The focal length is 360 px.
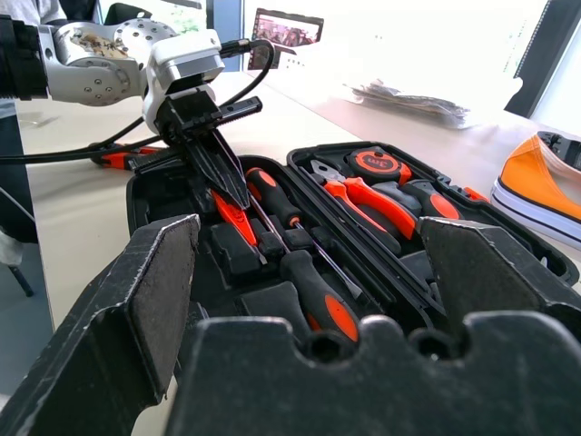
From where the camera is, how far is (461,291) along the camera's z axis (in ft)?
0.26

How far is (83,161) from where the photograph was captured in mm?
387

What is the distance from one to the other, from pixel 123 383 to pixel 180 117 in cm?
23.2

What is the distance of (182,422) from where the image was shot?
0.139 ft

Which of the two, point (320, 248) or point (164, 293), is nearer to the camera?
point (164, 293)

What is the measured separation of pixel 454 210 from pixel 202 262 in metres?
0.21

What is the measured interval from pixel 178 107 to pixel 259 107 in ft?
0.23

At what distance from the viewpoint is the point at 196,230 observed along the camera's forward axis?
0.10 m

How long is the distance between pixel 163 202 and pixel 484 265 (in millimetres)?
271

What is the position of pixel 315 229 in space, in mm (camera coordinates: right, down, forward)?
(22, 10, 274)

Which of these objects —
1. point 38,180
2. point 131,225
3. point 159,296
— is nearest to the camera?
point 159,296

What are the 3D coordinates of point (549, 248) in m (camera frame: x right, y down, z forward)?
(0.201, 0.024, 0.272)

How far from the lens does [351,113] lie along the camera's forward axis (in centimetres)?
60.1

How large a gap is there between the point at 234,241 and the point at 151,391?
0.18 m

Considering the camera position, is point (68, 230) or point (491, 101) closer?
point (68, 230)

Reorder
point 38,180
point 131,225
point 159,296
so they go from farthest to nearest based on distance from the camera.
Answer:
point 38,180, point 131,225, point 159,296

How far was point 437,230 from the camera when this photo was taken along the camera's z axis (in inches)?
3.70

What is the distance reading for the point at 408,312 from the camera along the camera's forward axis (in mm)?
215

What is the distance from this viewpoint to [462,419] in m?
0.04

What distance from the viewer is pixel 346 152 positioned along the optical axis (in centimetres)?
39.8

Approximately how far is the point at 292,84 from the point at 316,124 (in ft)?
0.66

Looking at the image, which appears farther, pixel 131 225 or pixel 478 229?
pixel 131 225

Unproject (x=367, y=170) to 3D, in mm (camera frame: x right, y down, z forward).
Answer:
(81, -47, 361)
